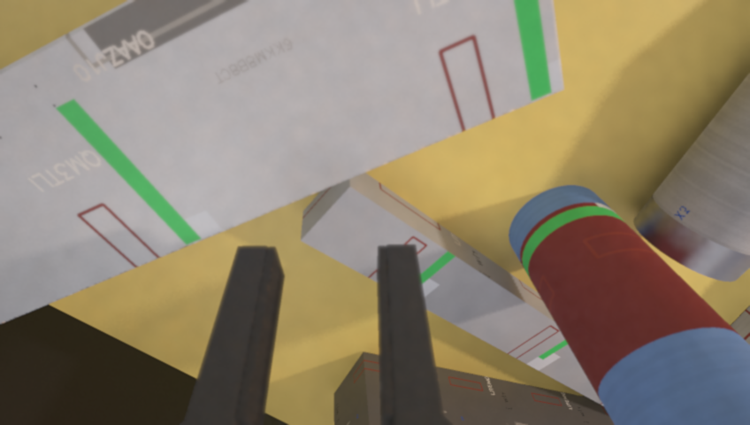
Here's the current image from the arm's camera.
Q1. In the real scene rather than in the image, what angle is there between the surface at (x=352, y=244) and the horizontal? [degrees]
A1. 0 degrees.

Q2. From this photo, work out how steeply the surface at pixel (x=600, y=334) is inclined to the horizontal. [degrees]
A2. 90 degrees.

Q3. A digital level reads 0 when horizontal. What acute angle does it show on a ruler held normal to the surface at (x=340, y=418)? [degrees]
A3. 0 degrees.

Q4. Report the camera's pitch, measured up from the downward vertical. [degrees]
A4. 36 degrees.

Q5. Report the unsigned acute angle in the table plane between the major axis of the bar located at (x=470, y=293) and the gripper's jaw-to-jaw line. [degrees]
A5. 40 degrees.

